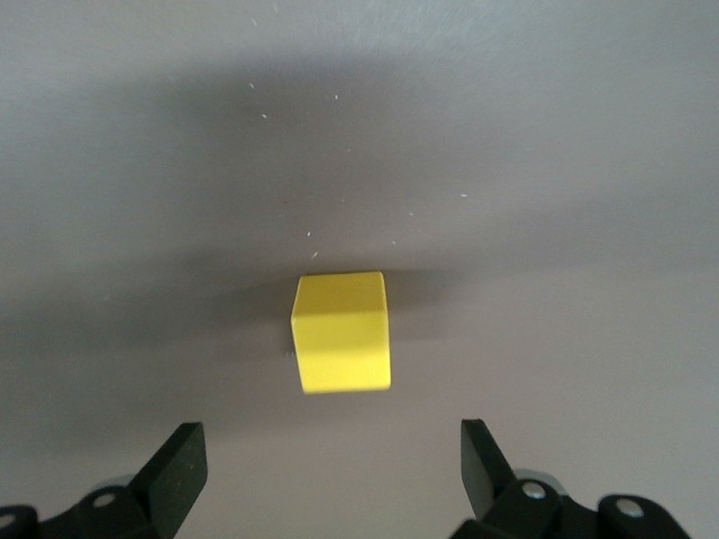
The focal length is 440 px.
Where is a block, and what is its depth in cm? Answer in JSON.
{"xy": [342, 332], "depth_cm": 23.6}
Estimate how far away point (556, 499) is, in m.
0.10
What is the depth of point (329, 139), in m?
0.23
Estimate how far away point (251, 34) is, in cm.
21.2
